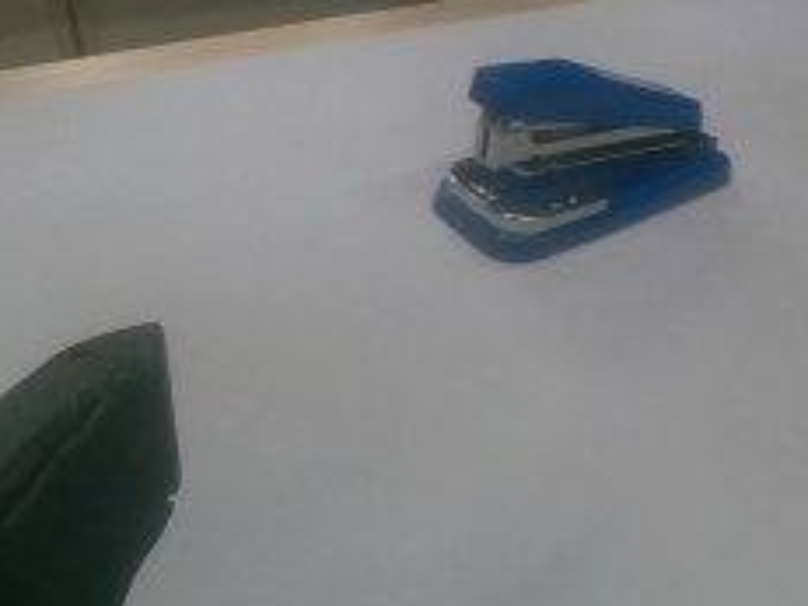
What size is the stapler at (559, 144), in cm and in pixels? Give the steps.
Actual size ≈ 11.2 cm
Opposite edges: (439, 190), (688, 96)
Size in the image = √((688 - 439)² + (190 - 96)²) = 266 px
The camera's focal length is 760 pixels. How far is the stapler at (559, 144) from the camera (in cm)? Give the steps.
Depth = focal length · actual size / size in the image = 760 · 11.2 / 266 = 32.0 cm
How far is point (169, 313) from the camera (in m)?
0.250
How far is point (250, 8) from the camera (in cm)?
156.2
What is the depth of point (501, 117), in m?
0.270
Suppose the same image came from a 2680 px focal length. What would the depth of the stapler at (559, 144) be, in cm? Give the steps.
Depth = focal length · actual size / size in the image = 2680 · 11.2 / 266 = 112.8 cm
